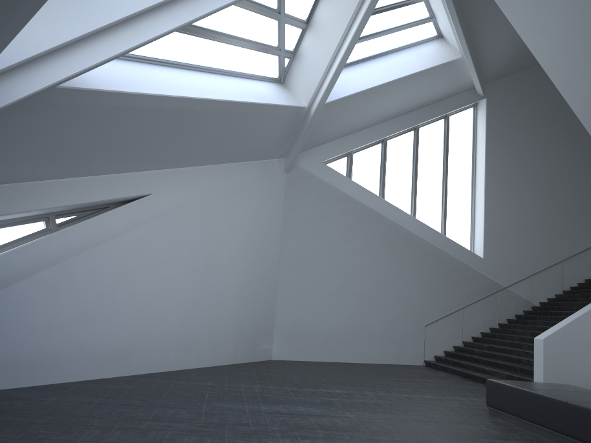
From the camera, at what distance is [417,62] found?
17760 millimetres

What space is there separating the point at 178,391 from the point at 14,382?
2535 mm

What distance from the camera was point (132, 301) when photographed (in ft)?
36.7

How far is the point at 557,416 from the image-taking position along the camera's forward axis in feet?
25.4

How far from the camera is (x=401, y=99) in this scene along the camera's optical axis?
18.4 metres

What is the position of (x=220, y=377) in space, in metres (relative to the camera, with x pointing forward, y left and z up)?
(11.83, 1.55, -3.22)

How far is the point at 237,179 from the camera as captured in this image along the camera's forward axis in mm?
14829

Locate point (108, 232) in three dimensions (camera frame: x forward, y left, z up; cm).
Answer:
(1062, 347, -21)

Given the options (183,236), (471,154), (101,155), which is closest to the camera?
(101,155)

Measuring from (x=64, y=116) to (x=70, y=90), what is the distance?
1.69 feet

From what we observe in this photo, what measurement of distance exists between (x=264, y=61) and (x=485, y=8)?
7.02 metres

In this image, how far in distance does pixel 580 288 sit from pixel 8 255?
19.1 meters

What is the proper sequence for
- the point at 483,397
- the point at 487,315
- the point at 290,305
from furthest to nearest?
the point at 487,315, the point at 290,305, the point at 483,397

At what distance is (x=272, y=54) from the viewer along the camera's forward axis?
47.0ft

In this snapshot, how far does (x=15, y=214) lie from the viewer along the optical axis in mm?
9061

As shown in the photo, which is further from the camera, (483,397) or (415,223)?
(415,223)

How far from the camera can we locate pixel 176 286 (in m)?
12.5

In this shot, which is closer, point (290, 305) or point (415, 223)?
point (290, 305)

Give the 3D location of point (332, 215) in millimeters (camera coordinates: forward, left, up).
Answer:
(17869, -1137, 192)

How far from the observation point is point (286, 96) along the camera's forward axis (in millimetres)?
15140

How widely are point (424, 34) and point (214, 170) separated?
8650mm

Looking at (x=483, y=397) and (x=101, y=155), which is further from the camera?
(x=483, y=397)

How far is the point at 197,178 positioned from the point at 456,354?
10.0 m
